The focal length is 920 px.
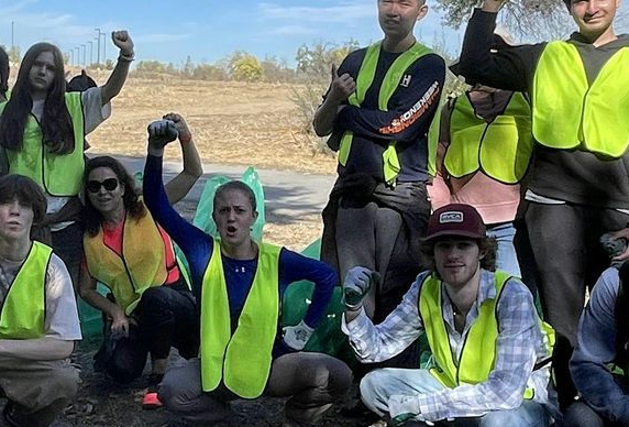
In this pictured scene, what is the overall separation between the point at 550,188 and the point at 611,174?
23 centimetres

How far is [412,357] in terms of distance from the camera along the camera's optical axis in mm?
3992

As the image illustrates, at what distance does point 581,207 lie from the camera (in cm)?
372

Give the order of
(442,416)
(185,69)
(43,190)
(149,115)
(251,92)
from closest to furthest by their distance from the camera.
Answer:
(442,416) < (43,190) < (149,115) < (251,92) < (185,69)

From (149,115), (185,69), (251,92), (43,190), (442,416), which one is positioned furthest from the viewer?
(185,69)

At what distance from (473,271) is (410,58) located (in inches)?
39.5

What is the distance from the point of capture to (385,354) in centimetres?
368

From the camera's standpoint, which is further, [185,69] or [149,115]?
[185,69]

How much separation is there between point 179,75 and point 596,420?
40.5 m

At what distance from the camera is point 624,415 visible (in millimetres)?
3141

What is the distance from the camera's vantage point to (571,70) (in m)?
3.68

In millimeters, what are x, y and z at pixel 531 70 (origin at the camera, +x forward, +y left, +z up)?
(3764, -852, 569)

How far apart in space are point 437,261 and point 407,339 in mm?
386

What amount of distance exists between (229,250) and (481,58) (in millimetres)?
1295

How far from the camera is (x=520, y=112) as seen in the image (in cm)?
402

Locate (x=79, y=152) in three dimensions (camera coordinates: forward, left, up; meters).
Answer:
(4.40, 1.15, 0.30)

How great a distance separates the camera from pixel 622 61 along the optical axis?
366 cm

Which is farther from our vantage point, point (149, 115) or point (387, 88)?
point (149, 115)

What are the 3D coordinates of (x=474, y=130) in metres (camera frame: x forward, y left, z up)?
(4.05, -0.68, 0.36)

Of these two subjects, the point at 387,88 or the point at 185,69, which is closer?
the point at 387,88

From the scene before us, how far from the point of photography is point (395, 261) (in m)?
4.10

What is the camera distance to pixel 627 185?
369 cm

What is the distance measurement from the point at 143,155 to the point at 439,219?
1230 centimetres
